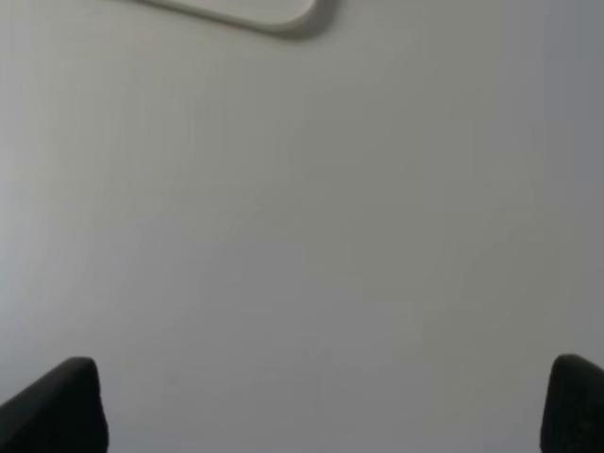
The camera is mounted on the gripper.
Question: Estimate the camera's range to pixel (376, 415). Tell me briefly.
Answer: About 344 mm.

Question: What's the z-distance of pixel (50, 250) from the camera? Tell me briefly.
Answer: About 389 mm.

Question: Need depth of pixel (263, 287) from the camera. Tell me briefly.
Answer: Roughly 375 mm.

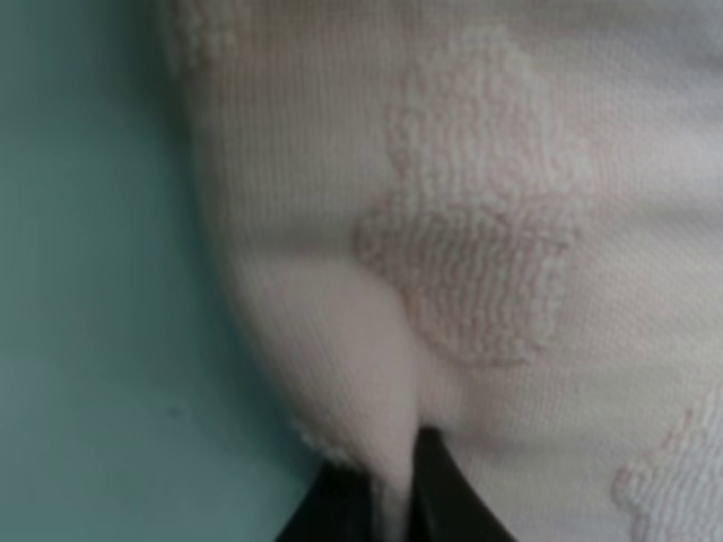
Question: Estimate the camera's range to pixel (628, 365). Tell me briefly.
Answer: About 107 mm.

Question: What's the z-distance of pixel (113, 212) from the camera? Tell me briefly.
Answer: About 104 mm.

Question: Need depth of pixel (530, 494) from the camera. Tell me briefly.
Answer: Roughly 114 mm.

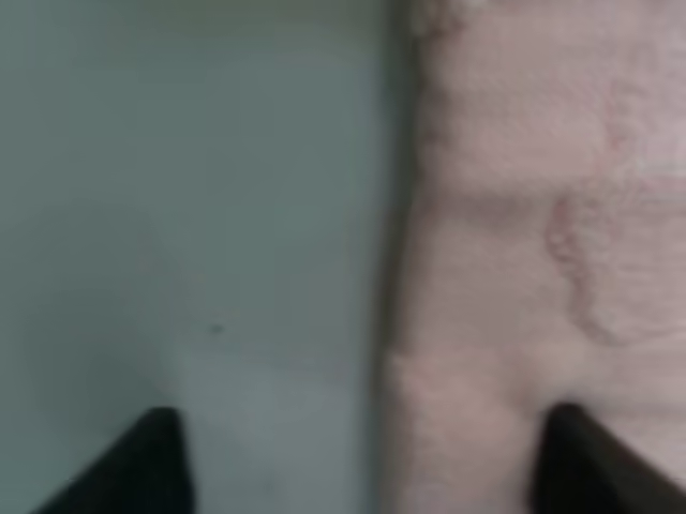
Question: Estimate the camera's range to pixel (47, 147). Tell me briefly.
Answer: About 106 mm.

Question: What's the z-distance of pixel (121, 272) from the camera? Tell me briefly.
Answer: About 113 mm.

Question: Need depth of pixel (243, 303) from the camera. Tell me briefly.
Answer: Roughly 115 mm.

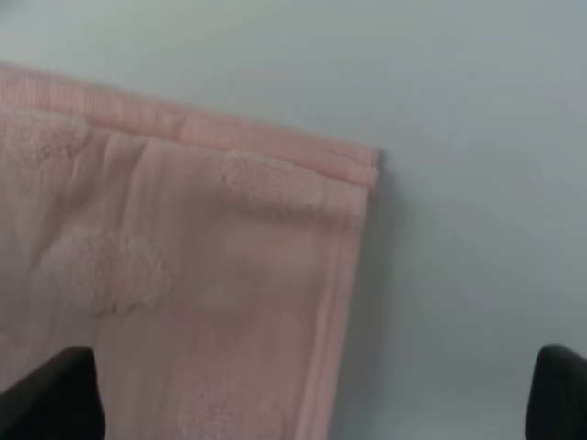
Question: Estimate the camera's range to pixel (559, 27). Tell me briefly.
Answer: About 237 mm.

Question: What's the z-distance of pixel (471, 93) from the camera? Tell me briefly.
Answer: About 232 mm.

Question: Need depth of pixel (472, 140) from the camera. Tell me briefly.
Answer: Roughly 231 mm.

